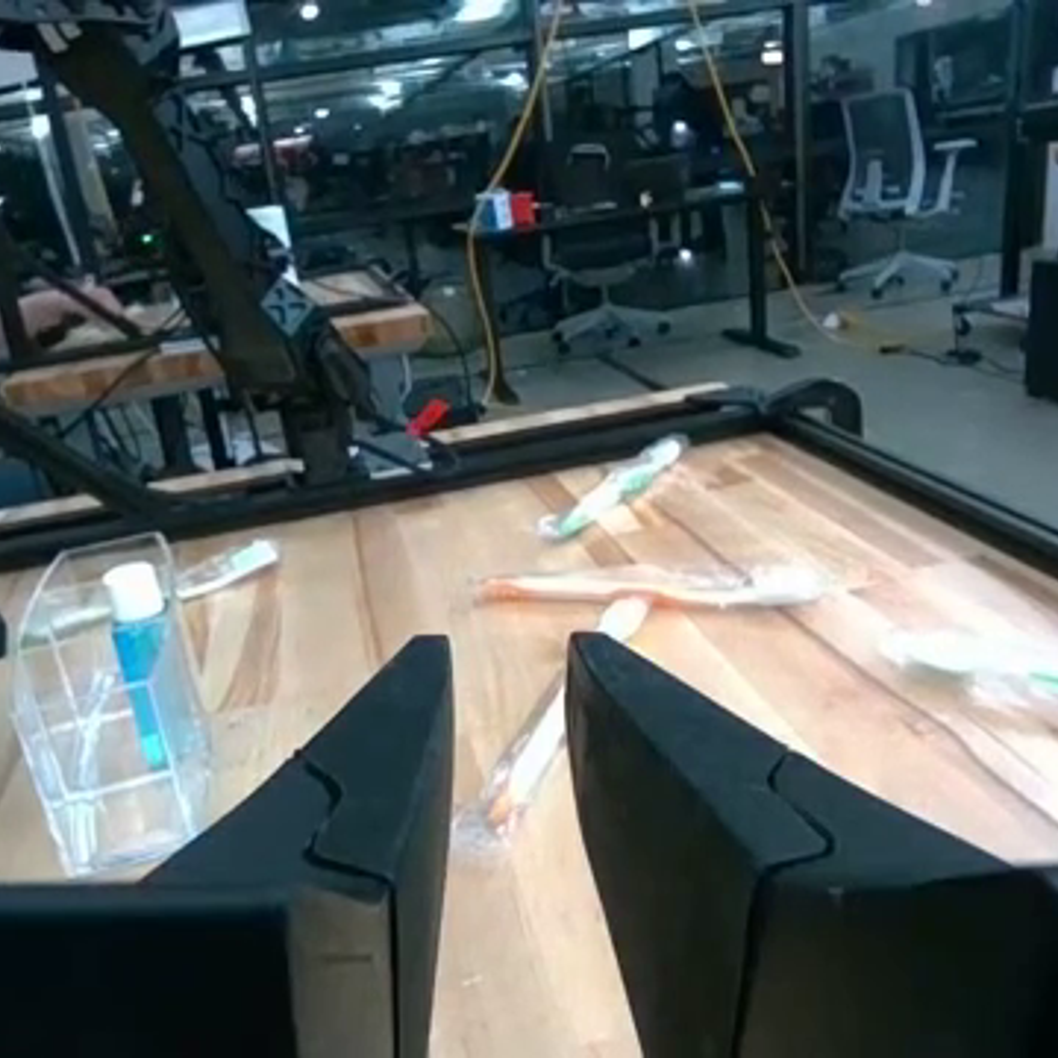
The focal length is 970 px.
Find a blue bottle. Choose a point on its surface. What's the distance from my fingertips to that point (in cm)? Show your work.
Where the fingertips would meet: at (530, 690), depth ~ 10.9 cm
Blue bottle: at (130, 583), depth ~ 42.9 cm
Ahead = object depth - fingertip depth = 42.9 - 10.9 = 32.0 cm
Right of the fingertips ~ -14.7 cm
Down from the fingertips ~ 0.7 cm
Total distance = sqrt(ahead**2 + right**2 + down**2) = sqrt(32.0**2 + (-14.7)**2 + 0.7**2) = 35.2 cm
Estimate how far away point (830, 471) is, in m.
0.68
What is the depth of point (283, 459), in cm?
85.3
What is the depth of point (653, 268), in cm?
466.8
